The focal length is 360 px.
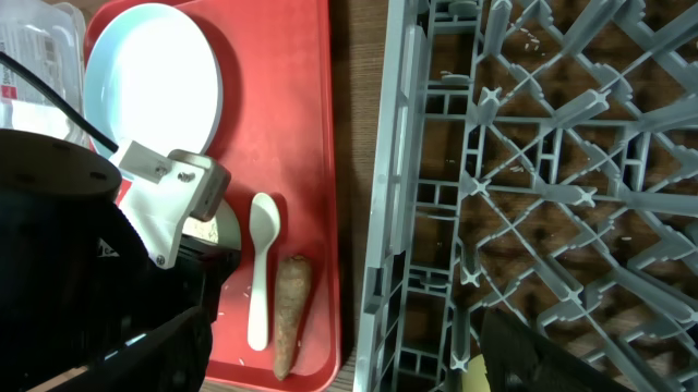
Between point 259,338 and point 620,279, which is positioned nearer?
point 620,279

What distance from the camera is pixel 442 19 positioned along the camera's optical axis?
0.277 metres

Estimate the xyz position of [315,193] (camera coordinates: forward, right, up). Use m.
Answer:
(0.329, -0.028, 0.002)

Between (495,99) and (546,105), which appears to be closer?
(495,99)

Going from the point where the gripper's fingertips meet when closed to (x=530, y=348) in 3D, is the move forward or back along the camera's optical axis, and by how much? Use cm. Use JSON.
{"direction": "back", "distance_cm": 2.4}

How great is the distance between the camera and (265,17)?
0.337 metres

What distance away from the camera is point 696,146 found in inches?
9.26

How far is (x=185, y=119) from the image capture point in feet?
1.215

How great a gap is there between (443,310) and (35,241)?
26.6cm

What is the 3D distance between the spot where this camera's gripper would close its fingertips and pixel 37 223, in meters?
0.120

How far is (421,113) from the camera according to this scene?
27.4 cm

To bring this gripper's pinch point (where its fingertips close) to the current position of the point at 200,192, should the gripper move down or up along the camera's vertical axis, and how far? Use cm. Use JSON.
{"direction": "up", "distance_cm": 3.7}

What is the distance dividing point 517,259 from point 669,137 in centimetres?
13.0

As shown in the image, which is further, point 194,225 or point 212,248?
point 194,225

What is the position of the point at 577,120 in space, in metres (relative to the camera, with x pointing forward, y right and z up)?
(0.221, 0.146, 0.047)

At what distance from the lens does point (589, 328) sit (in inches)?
10.36

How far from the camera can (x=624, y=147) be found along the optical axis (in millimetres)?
240

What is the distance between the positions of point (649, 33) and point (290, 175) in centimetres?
28.7

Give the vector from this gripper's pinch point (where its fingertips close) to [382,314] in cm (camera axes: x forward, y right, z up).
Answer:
(13.9, 2.4, -4.4)

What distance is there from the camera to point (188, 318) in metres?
0.082

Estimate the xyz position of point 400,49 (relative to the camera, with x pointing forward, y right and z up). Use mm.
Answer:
(205, 32, 85)

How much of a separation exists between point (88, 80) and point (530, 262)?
19.05 inches

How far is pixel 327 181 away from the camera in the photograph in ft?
1.051

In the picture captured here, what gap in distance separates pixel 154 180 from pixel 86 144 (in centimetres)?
26.8

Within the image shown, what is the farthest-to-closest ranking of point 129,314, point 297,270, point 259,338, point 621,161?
point 259,338, point 297,270, point 621,161, point 129,314

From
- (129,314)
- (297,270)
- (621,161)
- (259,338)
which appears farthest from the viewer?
(259,338)

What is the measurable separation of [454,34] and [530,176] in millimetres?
128
